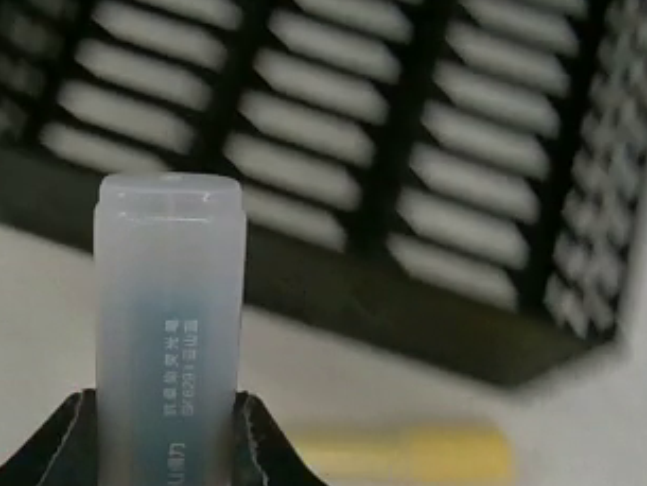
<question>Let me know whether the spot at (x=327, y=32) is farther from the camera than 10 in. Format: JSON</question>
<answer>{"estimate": true}</answer>
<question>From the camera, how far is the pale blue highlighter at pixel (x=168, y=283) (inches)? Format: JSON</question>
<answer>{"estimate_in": 5.1}</answer>
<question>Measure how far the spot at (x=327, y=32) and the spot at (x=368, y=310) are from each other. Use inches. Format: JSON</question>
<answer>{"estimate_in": 6.3}</answer>
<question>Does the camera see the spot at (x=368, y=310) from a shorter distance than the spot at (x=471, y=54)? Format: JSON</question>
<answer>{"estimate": true}</answer>
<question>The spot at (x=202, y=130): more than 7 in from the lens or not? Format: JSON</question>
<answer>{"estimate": true}</answer>
